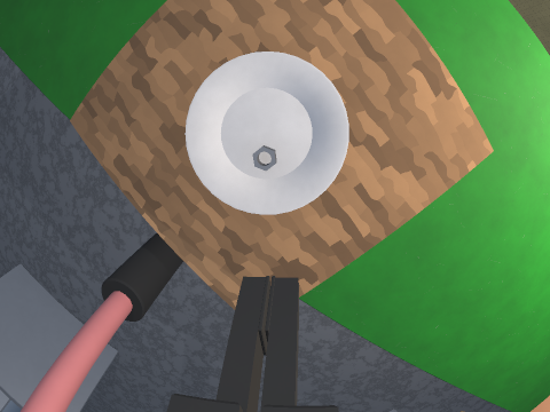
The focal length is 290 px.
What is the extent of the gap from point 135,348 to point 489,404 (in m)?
2.66

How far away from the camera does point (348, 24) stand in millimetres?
291

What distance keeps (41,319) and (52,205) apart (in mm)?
723

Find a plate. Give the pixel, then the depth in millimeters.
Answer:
(273, 119), 333 millimeters

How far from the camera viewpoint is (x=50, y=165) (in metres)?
1.16

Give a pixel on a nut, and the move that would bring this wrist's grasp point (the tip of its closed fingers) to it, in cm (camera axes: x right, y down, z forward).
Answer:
(259, 163), offset (-1.7, -8.5, 22.7)

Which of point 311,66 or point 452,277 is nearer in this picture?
point 311,66

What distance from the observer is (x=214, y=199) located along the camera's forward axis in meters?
0.38

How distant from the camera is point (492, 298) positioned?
38.6 cm

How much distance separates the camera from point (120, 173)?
378 mm

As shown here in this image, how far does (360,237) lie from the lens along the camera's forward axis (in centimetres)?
37.3

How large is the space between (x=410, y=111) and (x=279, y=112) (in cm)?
16.2

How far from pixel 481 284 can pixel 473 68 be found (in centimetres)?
33.9

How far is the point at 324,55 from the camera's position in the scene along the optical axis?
1.006 ft

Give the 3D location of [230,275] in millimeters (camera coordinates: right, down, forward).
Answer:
(-65, 100, 409)

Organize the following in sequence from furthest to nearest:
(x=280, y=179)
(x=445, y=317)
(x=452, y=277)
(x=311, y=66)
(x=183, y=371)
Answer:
(x=183, y=371)
(x=445, y=317)
(x=452, y=277)
(x=280, y=179)
(x=311, y=66)

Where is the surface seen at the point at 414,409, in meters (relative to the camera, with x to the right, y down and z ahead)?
(0.917, 1.407, 1.478)

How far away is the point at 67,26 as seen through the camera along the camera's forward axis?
31.5 centimetres

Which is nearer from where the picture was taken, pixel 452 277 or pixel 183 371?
pixel 452 277
